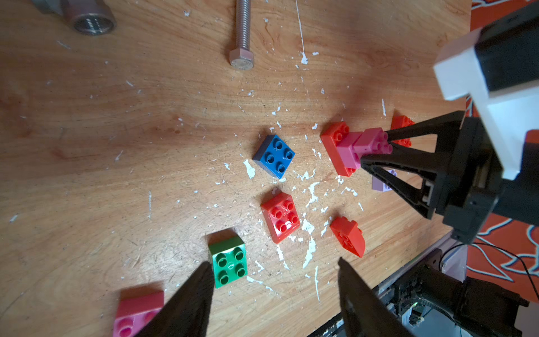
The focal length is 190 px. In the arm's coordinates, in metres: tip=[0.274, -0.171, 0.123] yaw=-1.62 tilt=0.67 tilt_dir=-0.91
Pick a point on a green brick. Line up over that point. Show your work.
Green brick: pixel (229, 261)
Going straight down, the gripper lands at: (216, 212)
Gap right in the picture ≈ 0.007 m
Gap up in the picture ≈ -0.039 m
Picture right, in the arm's axes = (cos(yaw), sin(yaw)) = (cos(-1.62), sin(-1.62)) = (-0.049, -0.999)
Picture up, in the arm's axes = (-sin(yaw), cos(yaw)) = (0.999, -0.049)
Move = gap right × picture right + gap up × picture up = 0.007 × (-0.049, -0.999) + (-0.039) × (0.999, -0.049) = (-0.039, -0.005) m
Target = tip + move = (0.274, -0.171) + (-0.039, -0.005) = (0.235, -0.176) m
Distance to move = √((-0.039)² + (-0.005)²) = 0.039 m
Already lined up (within 0.02 m)? 0.039 ≥ 0.02, so no
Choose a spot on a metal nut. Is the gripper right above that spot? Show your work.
Metal nut: pixel (90, 21)
Going straight down, the gripper lands at: (216, 212)
Gap right in the picture ≈ -0.084 m
Gap up in the picture ≈ 0.137 m
Picture right, in the arm's axes = (cos(yaw), sin(yaw)) = (cos(-1.62), sin(-1.62)) = (-0.049, -0.999)
Picture up, in the arm's axes = (-sin(yaw), cos(yaw)) = (0.999, -0.049)
Move = gap right × picture right + gap up × picture up = -0.084 × (-0.049, -0.999) + 0.137 × (0.999, -0.049) = (0.141, 0.077) m
Target = tip + move = (0.274, -0.171) + (0.141, 0.077) = (0.415, -0.094) m
Distance to move = √(0.141² + 0.077²) = 0.161 m
Lined up (within 0.02 m)? 0.161 ≥ 0.02, so no
